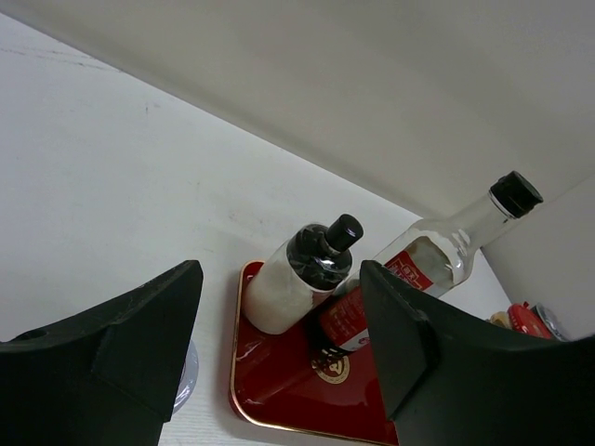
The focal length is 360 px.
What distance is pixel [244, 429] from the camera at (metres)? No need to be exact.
0.29 metres

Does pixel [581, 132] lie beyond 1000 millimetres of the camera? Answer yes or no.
no

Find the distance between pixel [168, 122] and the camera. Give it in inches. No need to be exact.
19 inches

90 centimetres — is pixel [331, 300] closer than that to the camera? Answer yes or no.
yes

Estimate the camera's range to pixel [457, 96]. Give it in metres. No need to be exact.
0.62 metres

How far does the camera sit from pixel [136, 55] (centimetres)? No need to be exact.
53 centimetres

